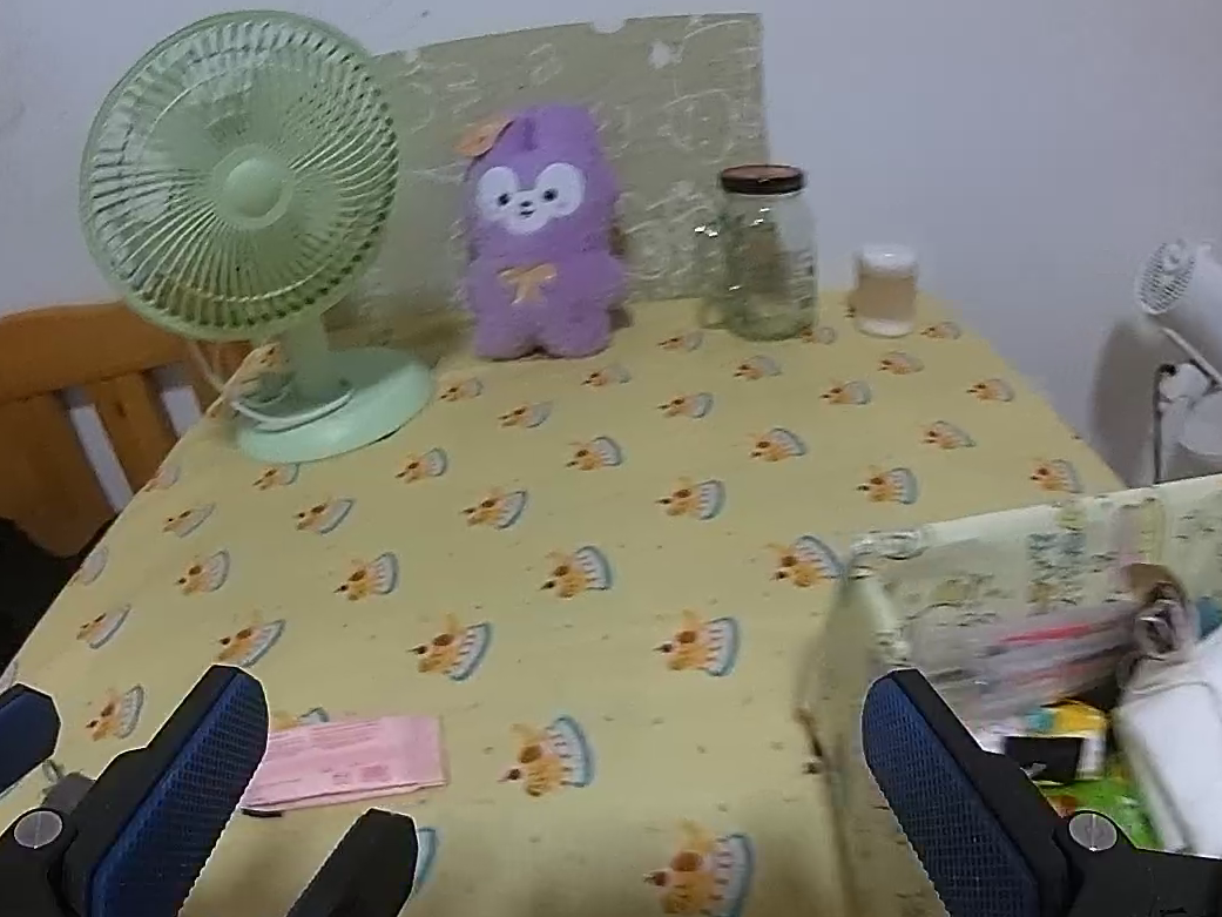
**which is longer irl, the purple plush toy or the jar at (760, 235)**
purple plush toy

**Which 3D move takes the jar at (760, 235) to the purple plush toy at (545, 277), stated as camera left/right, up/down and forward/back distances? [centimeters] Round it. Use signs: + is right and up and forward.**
-17, -3, 3

